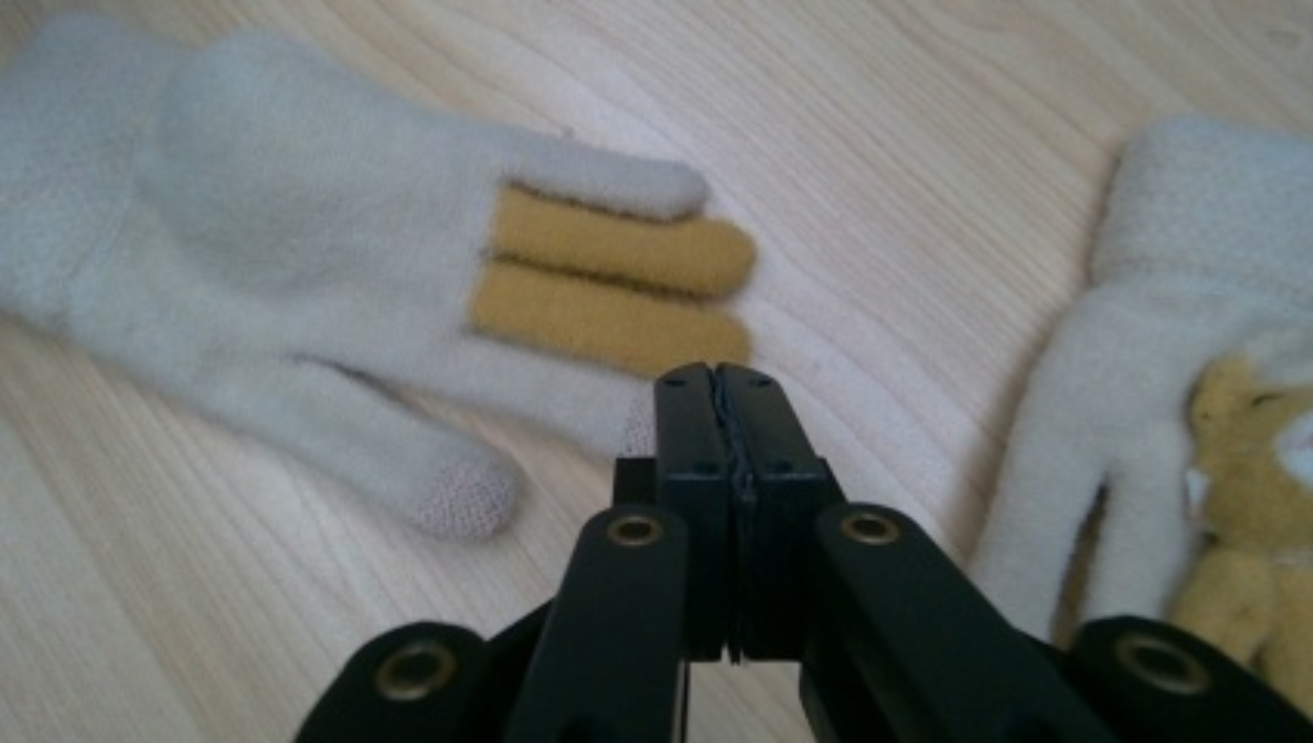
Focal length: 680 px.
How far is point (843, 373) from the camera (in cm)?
16.8
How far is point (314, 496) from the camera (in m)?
0.15
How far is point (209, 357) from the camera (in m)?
0.16
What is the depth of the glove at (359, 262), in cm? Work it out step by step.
Physical size ≈ 9.0 cm
Edge pixels: (298, 457), (410, 103)
Size in the image = √((410 - 298)² + (457 - 103)²) = 371 px
Depth = focal length · physical size / size in the image = 680 · 9.0 / 371 = 16.5 cm
